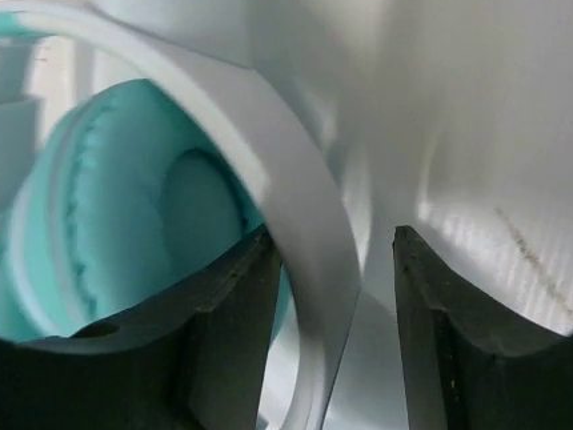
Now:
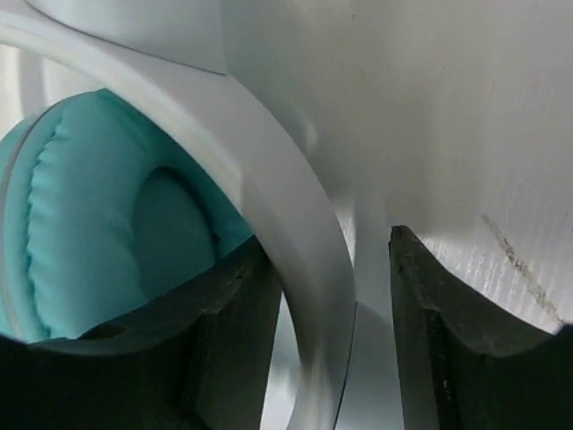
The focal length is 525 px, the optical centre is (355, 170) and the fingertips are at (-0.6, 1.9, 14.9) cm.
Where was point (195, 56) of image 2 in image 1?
[222, 50]
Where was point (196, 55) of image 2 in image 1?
[223, 49]
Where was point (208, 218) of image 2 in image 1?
[237, 199]
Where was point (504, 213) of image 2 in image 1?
[516, 207]
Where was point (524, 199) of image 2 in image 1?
[535, 193]
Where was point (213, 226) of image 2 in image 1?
[242, 207]
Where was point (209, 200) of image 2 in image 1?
[235, 181]
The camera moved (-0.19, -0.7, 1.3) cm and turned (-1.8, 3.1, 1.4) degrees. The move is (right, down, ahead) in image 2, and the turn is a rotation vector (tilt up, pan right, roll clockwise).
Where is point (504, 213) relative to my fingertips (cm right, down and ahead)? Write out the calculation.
In image 1: (516, 207)
Lens distortion: small
With the camera's turn undone = (516, 207) rotated by (1.8, -3.1, -1.4) degrees = (486, 186)
Shift in y = 186 - 213 = -27 px
Pixels from centre = 186 - 170 = 16 px
Depth = (focal length * move down - pixels from centre * move ahead) / shift = (525 * (-0.7) - 16 * 1.3) / (-27) = (-367.5 - 20.8) / (-27) = -388.3 / (-27) = 14.4 cm
Right of the camera = (x - centre x) * depth / focal length = (504 - 355) * 14.4 / 525 = 4.1 cm
Down from the camera = (y - centre y) * depth / focal length = (213 - 170) * 14.4 / 525 = 1.2 cm
From the fingertips = (right, down, depth) - fingertips = (4.1, 1.2, 14.4) - (-0.6, 1.9, 14.9) = (4.7, -0.7, -0.5) cm
If I closed now, would that point be between the fingertips? maybe
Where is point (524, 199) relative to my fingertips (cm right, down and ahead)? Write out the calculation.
In image 1: (535, 193)
Lens distortion: small
With the camera's turn undone = (535, 193) rotated by (1.8, -3.1, -1.4) degrees = (504, 172)
Shift in y = 172 - 199 = -27 px
Pixels from centre = 172 - 170 = 2 px
Depth = (focal length * move down - pixels from centre * move ahead) / shift = (525 * (-0.7) - 2 * 1.3) / (-27) = (-367.5 - 2.6) / (-27) = -370.1 / (-27) = 13.7 cm
Right of the camera = (x - centre x) * depth / focal length = (524 - 355) * 13.7 / 525 = 4.4 cm
Down from the camera = (y - centre y) * depth / focal length = (199 - 170) * 13.7 / 525 = 0.8 cm
From the fingertips = (right, down, depth) - fingertips = (4.4, 0.8, 13.7) - (-0.6, 1.9, 14.9) = (5.0, -1.1, -1.2) cm
If I closed now, would that point be between the fingertips? no
